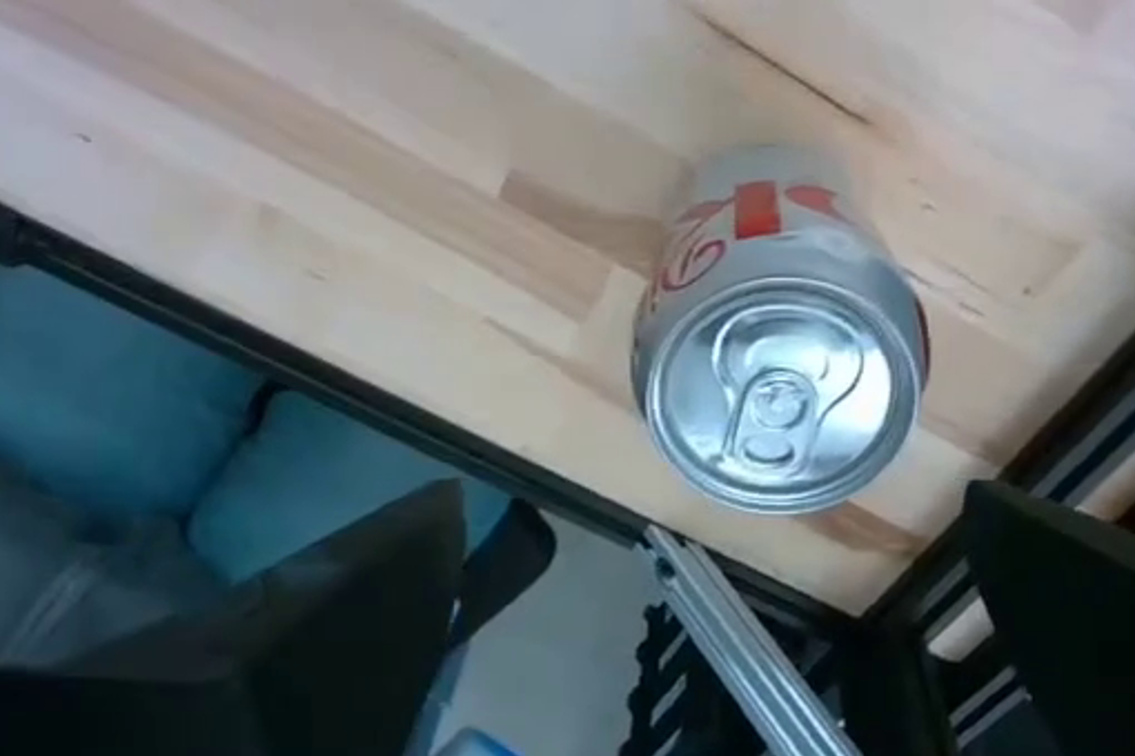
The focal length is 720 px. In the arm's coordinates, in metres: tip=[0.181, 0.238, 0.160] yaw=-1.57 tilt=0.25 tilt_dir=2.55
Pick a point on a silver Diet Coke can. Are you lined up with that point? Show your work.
Silver Diet Coke can: pixel (784, 390)
Where the gripper would land: (746, 362)
Offset right in the image: about 0.008 m
Offset up in the image: about -0.005 m
Image right, in the arm's axes = (cos(yaw), sin(yaw)) = (cos(-1.57), sin(-1.57)) = (0.001, -1.000)
Image up, in the arm's axes = (-sin(yaw), cos(yaw)) = (1.000, 0.001)
Move = offset right * image right + offset up * image up = 0.008 * (0.001, -1.000) + (-0.005) * (1.000, 0.001) = (-0.005, -0.008) m
Target = tip + move = (0.181, 0.238) + (-0.005, -0.008) = (0.176, 0.230) m
Distance to move = sqrt((-0.005)^2 + (-0.008)^2) = 0.009 m
Lined up (within 0.02 m)? 0.009 < 0.02, so yes
